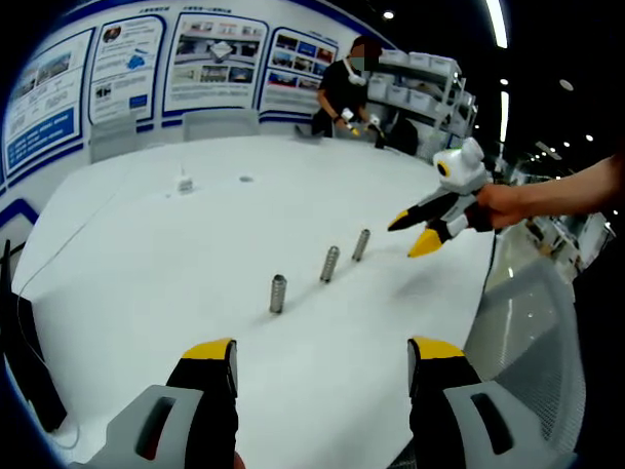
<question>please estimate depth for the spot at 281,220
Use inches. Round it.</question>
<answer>Estimated at 17 in.</answer>
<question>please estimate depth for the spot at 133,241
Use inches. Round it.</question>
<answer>Estimated at 11 in.</answer>
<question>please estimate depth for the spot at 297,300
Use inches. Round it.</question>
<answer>Estimated at 11 in.</answer>
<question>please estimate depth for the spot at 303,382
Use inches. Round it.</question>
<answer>Estimated at 7 in.</answer>
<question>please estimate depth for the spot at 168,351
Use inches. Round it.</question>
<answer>Estimated at 7 in.</answer>
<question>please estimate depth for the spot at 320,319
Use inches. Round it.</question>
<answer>Estimated at 10 in.</answer>
